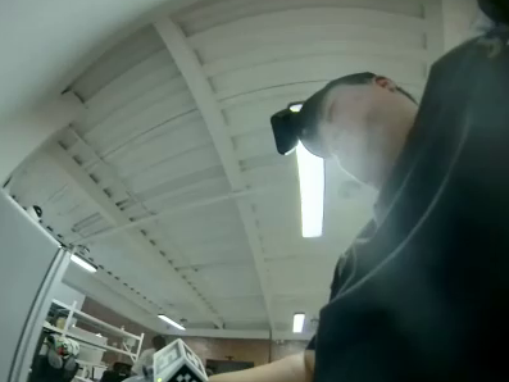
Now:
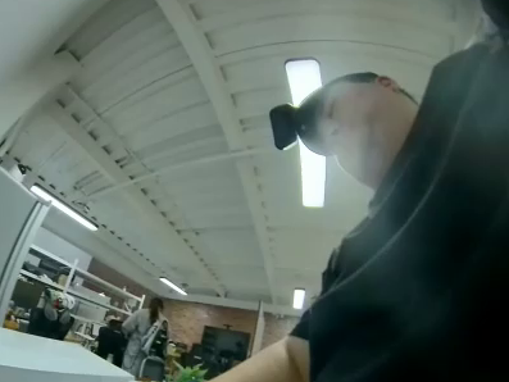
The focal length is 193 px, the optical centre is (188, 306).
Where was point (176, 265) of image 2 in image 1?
[174, 302]
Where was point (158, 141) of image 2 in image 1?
[159, 183]
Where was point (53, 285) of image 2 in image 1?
[52, 329]
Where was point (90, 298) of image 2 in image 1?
[88, 339]
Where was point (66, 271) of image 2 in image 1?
[64, 313]
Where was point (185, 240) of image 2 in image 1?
[183, 277]
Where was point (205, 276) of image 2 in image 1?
[203, 310]
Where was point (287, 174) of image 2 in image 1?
[285, 210]
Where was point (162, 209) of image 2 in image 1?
[161, 248]
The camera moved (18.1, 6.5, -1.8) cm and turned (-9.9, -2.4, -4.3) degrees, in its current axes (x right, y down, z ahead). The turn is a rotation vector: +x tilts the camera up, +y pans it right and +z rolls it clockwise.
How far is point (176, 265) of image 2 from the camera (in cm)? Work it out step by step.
In image 1: (174, 302)
Lens distortion: small
Without the rotation = (174, 302) rotated by (9.9, 2.4, 4.3) degrees = (184, 267)
Shift in x = 184 - 176 = 8 px, too small to triangulate
Depth ≈ 432.1 cm
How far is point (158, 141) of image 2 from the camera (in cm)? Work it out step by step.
In image 1: (159, 183)
Lens distortion: too large to triangulate
Depth ≈ 159.7 cm
